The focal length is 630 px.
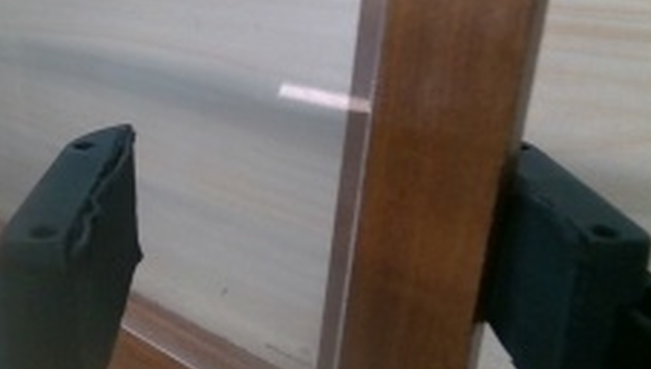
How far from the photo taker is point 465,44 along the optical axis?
75 millimetres

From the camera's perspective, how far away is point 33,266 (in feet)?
0.222

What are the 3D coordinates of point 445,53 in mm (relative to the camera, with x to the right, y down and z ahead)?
(14, -16, 76)

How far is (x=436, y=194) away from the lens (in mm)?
80

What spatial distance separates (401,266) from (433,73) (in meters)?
0.025

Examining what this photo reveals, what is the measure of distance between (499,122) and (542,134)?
12.5cm

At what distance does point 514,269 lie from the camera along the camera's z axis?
83 mm

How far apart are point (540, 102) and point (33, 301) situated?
0.167 metres

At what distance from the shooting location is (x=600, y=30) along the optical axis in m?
0.205

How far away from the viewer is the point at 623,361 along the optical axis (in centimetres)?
7.5

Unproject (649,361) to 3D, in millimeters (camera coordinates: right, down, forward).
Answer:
(33, 18, 72)

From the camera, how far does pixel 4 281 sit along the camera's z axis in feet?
0.221

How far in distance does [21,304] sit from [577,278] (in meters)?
0.062

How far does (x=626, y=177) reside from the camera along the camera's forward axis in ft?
0.594

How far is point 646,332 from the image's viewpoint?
0.235ft

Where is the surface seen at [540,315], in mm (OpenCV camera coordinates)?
(25, 15, 79)

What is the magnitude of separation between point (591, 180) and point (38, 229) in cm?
15.5

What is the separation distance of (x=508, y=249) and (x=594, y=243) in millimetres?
14
